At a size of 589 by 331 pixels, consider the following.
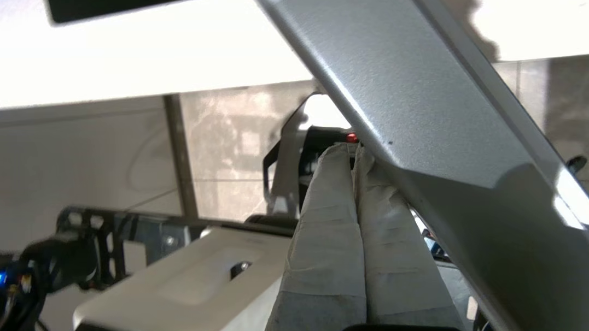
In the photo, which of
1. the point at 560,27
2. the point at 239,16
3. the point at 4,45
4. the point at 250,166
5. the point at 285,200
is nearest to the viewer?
the point at 560,27

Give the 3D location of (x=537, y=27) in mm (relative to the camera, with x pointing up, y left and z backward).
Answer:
(119, -208, -293)

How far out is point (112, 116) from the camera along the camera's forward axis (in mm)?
1169

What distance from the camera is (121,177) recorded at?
1196 millimetres

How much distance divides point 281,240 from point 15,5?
472mm

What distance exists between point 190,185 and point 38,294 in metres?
1.008

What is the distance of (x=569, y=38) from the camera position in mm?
286

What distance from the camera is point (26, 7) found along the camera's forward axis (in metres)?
0.488

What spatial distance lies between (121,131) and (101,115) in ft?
0.276

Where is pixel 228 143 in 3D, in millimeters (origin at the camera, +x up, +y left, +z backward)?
(86, 257, -1407)

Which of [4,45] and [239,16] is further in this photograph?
[4,45]

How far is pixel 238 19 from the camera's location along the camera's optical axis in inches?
15.41

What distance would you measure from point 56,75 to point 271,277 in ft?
1.314

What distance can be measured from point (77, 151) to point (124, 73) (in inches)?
28.80

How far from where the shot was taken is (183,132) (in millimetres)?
1455

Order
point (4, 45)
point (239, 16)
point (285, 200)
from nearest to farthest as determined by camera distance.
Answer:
point (239, 16) < point (4, 45) < point (285, 200)

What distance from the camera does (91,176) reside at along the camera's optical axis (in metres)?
1.101

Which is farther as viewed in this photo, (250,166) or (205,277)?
(250,166)

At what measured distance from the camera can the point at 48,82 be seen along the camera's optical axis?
0.509 metres

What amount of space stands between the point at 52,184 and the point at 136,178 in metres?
0.286

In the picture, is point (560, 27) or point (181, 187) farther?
point (181, 187)

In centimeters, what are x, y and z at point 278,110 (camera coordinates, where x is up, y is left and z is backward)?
(20.0, 5.7, -129.5)

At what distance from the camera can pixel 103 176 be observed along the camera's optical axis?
1.137 metres
